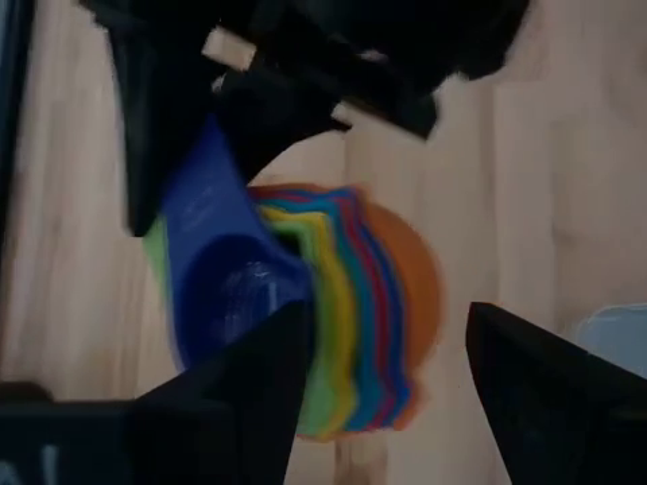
(1) Give me the depth of the spot at (100, 322). Round it.
Solution: 46 centimeters
(2) How far back from the lens is the spot at (356, 368)? Round it.
Solution: 11 centimeters
(3) I'm trying to figure out if the spot at (80, 196) or the spot at (272, 275) is closer to the camera. Which?
Solution: the spot at (272, 275)
(4) Camera distance of the spot at (383, 138)? Round it.
Solution: 41 centimeters
(5) What is the depth value of the spot at (604, 80)? Round it.
Solution: 37 centimeters
(6) Give the depth of the spot at (116, 352) relative to the camera. Round it.
Solution: 45 centimeters
